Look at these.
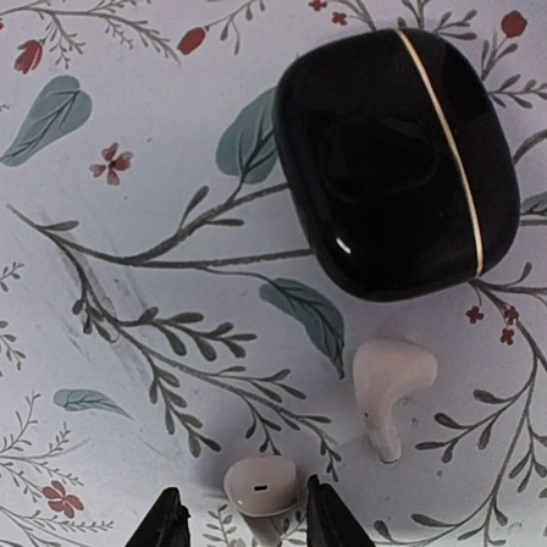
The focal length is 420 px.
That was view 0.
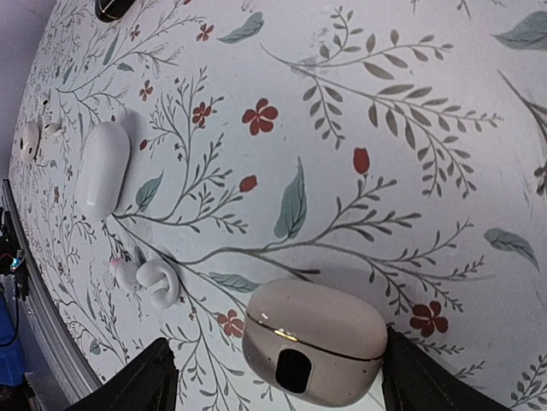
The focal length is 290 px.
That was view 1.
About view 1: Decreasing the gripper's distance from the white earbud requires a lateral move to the left.
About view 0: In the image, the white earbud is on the right.
